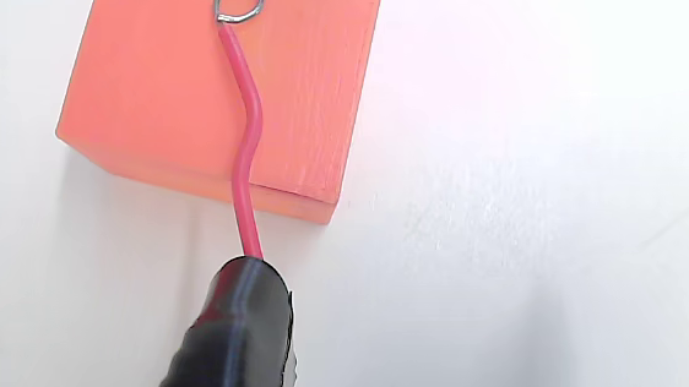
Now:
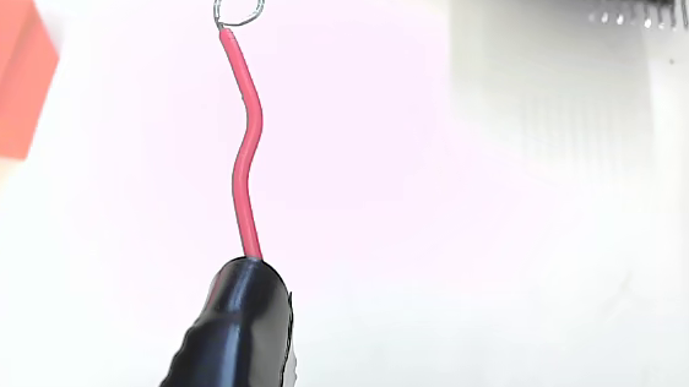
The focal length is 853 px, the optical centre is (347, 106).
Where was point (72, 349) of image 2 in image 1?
out of view
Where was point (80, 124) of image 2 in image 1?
[407, 158]
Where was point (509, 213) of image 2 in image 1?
out of view
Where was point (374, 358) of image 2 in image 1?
out of view
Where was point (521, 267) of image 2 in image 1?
out of view
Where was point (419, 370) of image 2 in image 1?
out of view
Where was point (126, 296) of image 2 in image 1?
out of view
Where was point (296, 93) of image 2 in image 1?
out of view
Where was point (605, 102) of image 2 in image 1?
out of view
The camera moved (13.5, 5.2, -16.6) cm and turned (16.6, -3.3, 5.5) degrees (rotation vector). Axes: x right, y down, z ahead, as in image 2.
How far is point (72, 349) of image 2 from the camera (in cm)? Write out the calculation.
In image 1: out of view, so can't triangulate
Estimated depth ≈ 28.3 cm
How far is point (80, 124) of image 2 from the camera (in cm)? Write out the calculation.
In image 1: (407, 158)
Lens distortion: too large to triangulate
Estimated depth ≈ 33.1 cm
